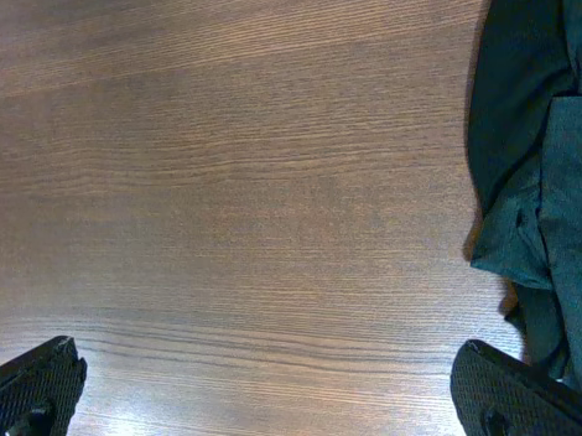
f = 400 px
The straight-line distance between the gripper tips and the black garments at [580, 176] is 28 cm.
